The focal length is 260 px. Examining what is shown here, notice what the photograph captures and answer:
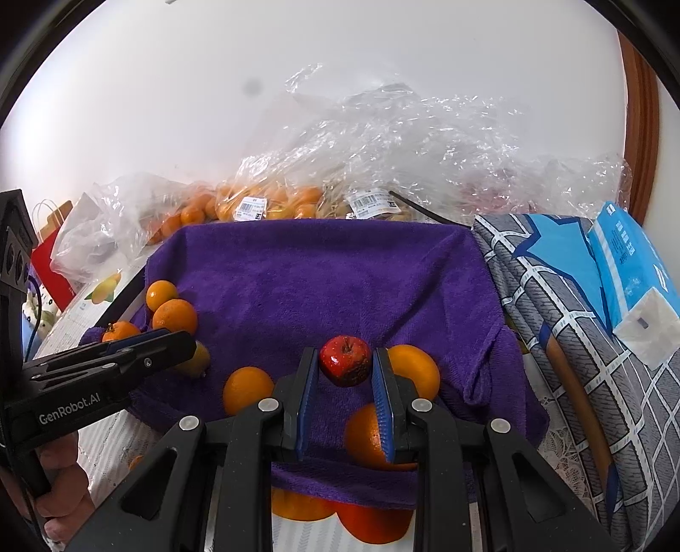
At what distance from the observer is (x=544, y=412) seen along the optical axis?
11.5 cm

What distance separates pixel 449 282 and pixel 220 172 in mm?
415

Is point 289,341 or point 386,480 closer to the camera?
point 386,480

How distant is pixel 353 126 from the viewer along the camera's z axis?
0.305 m

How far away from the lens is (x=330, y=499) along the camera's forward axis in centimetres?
10.0

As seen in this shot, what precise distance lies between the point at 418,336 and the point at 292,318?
0.305 feet

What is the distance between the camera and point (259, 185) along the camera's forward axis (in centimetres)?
33.4

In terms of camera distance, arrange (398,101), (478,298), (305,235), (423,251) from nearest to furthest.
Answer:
(478,298)
(423,251)
(305,235)
(398,101)

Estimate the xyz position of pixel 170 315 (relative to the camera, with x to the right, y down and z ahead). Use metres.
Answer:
(-0.136, 0.020, 0.170)

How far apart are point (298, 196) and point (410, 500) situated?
31.7 cm

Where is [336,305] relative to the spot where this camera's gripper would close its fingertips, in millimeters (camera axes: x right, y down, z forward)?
(-7, -24, 71)

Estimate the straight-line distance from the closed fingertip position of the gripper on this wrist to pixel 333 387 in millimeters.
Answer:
29

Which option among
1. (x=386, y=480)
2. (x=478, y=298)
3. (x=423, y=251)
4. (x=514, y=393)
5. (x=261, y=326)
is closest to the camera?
(x=386, y=480)

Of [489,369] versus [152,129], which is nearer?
[489,369]

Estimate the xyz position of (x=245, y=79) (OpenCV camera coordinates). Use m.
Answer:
(-0.153, -0.325, 0.286)

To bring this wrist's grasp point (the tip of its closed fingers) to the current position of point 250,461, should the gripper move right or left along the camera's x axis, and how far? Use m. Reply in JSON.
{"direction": "left", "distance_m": 0.024}

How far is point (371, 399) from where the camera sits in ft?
0.454

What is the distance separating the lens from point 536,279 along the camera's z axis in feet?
0.455

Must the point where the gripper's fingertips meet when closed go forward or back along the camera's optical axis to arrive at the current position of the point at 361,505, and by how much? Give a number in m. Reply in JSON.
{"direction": "back", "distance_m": 0.036}

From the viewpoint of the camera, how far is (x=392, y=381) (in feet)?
0.295

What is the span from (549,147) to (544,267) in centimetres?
29.5

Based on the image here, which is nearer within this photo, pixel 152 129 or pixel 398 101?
pixel 398 101

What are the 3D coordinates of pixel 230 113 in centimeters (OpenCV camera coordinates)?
(-18.6, -28.7, 32.6)

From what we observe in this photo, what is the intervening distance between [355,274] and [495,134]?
0.286 meters

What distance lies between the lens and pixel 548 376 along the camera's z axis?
128mm

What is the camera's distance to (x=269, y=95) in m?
0.303

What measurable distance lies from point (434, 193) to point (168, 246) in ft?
1.024
